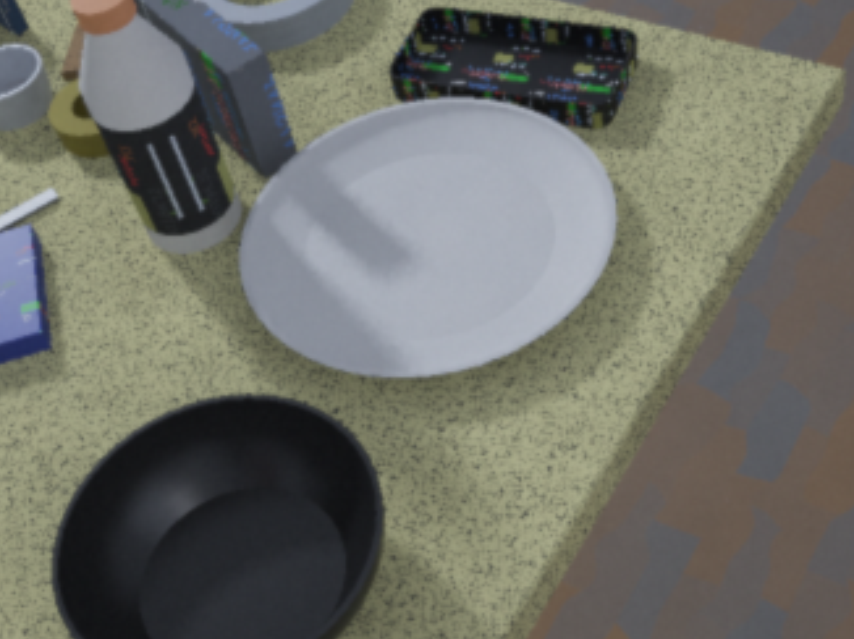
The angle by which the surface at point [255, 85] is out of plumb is 0°.
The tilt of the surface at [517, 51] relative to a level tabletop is 2°.
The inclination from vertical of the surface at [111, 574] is 40°.
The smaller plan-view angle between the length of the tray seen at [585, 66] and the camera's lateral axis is 22°.
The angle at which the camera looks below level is 49°.
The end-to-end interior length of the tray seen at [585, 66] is 0.14 m.
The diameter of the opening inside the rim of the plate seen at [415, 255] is 0.20 m.
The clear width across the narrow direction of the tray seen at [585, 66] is 0.07 m.
